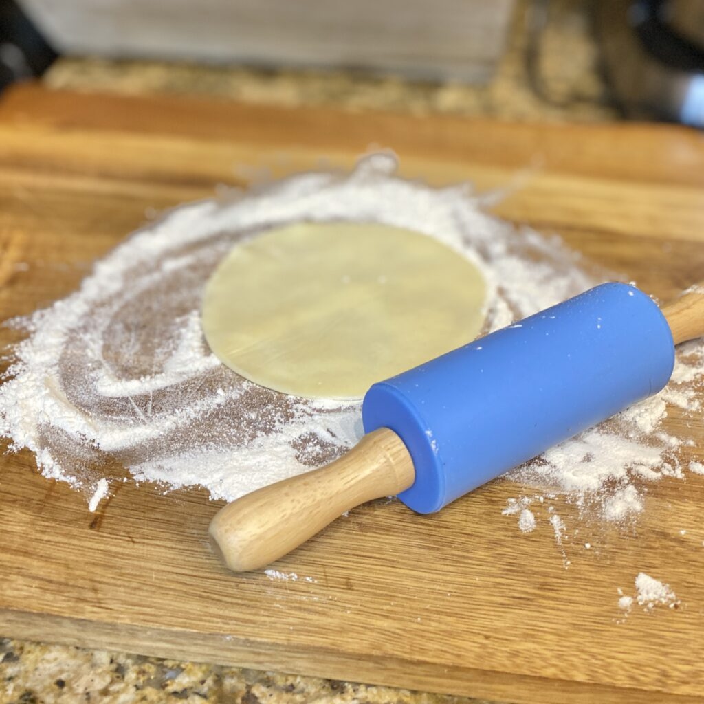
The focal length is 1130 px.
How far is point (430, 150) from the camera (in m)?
0.549
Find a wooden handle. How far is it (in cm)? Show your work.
Position in the image: (309, 502)
Edge pixels: (216, 551), (408, 450)
Apparent span = √((408 − 216)² + (551 − 450)²) = 217 px
Real span ≈ 6.4 cm
Depth = focal length × real span / apparent span = 1130 × 6.4 / 217 = 33.3 cm
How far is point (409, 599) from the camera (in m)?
0.340
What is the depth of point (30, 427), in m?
0.390
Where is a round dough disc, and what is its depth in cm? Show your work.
Position in the image: (338, 306)
Edge pixels: (203, 317), (484, 294)
Apparent span = √((484 − 203)² + (317 − 294)²) = 282 px
Real span ≈ 11.1 cm
Depth = focal length × real span / apparent span = 1130 × 11.1 / 282 = 44.5 cm
